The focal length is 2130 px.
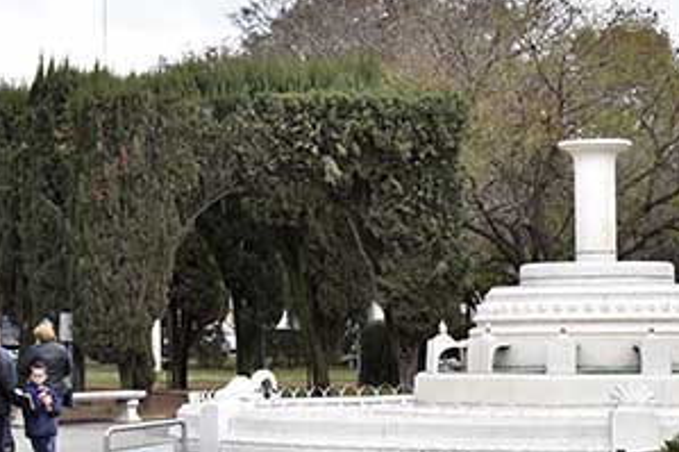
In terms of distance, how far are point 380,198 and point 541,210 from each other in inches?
383

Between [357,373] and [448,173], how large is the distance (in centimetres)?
1524

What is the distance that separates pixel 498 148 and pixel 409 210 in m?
7.96

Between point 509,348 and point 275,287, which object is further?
point 275,287

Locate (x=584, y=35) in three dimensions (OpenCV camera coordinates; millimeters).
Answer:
(6212, -4833, 54037)

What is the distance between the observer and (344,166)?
45.3 metres

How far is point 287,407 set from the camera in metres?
30.7

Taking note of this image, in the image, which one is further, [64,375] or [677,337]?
[677,337]

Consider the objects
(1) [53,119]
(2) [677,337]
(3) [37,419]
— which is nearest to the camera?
(3) [37,419]

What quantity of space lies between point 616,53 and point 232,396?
26.3 meters

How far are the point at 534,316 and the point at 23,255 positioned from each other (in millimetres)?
15353

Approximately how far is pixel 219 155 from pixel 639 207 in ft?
45.8

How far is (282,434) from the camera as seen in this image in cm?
2677

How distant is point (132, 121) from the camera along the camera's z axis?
4258 cm

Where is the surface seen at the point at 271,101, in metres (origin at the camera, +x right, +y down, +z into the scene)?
(-1.43, -2.62, 44.76)

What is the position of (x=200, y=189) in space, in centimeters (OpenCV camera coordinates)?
(-284, -75, 4371)

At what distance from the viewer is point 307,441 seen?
26090 millimetres

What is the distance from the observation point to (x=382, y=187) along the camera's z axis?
4541 centimetres

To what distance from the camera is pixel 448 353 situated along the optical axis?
42.4 metres

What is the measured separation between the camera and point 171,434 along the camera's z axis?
1756 centimetres

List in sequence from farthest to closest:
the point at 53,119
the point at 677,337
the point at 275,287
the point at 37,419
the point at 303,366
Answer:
the point at 303,366 > the point at 275,287 > the point at 53,119 > the point at 677,337 > the point at 37,419

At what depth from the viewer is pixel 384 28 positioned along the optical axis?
223 feet

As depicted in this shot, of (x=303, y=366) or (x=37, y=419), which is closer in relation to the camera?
(x=37, y=419)
